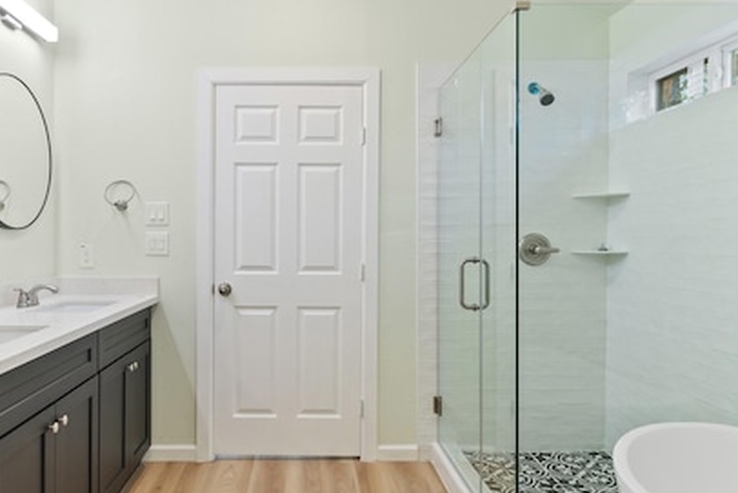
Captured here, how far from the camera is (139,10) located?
2.82 meters

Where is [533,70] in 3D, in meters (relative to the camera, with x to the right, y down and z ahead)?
(0.61, -0.67, 2.18)

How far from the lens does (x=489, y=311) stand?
7.66 ft

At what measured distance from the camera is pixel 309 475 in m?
2.73

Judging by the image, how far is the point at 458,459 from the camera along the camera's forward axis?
8.63ft

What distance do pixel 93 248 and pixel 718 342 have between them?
9.40 ft

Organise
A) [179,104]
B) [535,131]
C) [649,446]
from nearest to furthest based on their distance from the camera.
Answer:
[649,446] → [535,131] → [179,104]

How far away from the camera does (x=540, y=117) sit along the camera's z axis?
2.26 meters

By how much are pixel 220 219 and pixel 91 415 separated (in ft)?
3.98

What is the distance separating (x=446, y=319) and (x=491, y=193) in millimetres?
828

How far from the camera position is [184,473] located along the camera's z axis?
2.68 meters

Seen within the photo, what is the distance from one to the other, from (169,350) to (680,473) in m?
2.29

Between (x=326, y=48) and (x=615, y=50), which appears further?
(x=326, y=48)

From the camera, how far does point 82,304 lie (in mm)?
2533

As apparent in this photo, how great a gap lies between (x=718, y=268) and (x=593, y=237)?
17.2 inches

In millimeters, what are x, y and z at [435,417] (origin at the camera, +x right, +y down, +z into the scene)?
(343, 923, 2986)

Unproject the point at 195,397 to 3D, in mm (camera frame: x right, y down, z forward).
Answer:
(-944, 817, 2844)

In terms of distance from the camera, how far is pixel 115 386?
226cm

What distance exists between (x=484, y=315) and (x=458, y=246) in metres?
0.44

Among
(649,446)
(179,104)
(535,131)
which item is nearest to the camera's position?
(649,446)

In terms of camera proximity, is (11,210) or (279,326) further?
(279,326)

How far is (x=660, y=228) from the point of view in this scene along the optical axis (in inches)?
93.7
